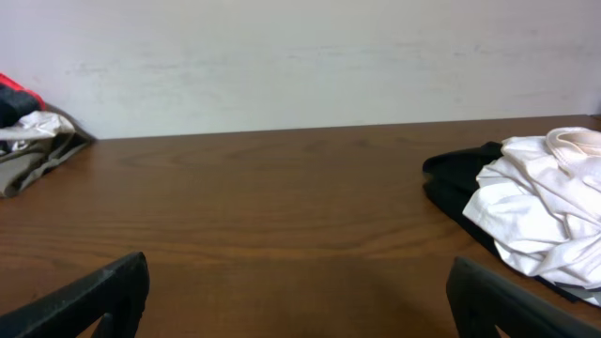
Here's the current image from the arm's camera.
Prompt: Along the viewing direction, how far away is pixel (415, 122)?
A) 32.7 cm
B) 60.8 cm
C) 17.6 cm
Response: B

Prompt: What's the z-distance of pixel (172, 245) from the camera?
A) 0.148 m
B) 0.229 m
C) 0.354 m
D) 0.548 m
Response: C

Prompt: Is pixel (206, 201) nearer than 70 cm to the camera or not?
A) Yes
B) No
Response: A

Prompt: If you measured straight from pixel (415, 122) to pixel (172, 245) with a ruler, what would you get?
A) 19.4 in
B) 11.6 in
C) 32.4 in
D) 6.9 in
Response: A

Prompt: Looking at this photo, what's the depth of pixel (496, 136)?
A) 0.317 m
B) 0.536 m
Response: B

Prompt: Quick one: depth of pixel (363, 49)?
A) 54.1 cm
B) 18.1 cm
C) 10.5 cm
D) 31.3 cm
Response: A

